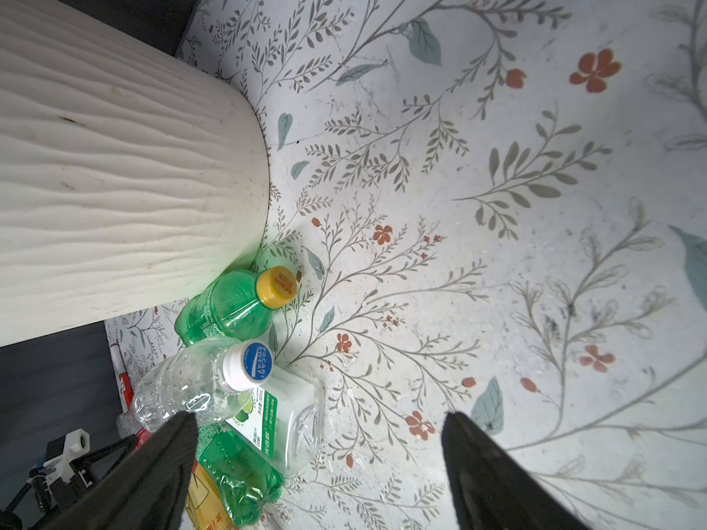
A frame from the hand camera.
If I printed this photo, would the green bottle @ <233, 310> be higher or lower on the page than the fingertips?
higher
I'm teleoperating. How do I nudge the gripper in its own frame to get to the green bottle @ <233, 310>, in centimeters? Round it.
7 to the left; 6 down; 15 forward
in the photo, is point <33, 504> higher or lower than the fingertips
lower
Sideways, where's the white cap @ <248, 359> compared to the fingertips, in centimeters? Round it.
5 to the left
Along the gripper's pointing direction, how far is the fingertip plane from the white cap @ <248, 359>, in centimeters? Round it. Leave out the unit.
9
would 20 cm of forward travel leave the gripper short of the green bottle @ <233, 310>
nope
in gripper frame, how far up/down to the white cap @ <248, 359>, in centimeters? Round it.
6 down
